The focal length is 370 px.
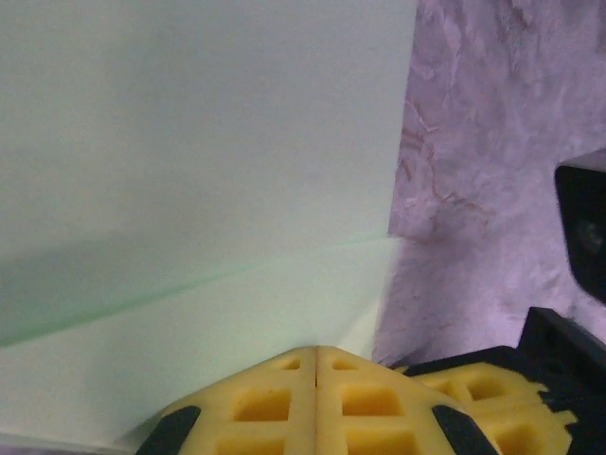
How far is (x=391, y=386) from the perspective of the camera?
2.74 inches

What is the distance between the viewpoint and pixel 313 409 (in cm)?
6.2

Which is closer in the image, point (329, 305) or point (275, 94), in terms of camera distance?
point (275, 94)

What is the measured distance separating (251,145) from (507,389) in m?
0.098

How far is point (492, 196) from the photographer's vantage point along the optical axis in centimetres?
16.2

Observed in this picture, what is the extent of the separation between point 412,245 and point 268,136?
0.069 metres

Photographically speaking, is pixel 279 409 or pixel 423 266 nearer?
pixel 279 409

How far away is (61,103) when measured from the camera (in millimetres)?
45

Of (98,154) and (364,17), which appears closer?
(98,154)

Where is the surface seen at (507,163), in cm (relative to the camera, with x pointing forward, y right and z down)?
(16.7, 9.0, -2.9)

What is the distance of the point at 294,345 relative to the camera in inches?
3.42

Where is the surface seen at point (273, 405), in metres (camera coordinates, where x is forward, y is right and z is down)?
(0.072, -0.007, 0.034)

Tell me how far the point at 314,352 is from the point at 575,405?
0.233ft

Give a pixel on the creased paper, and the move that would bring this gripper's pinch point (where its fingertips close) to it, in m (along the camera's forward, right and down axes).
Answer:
[189,142], offset (-0.035, -0.020, -0.048)

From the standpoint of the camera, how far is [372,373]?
0.075 m

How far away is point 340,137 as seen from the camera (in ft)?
0.271

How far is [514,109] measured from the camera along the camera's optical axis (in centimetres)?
15.7

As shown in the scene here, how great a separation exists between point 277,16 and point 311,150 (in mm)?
25
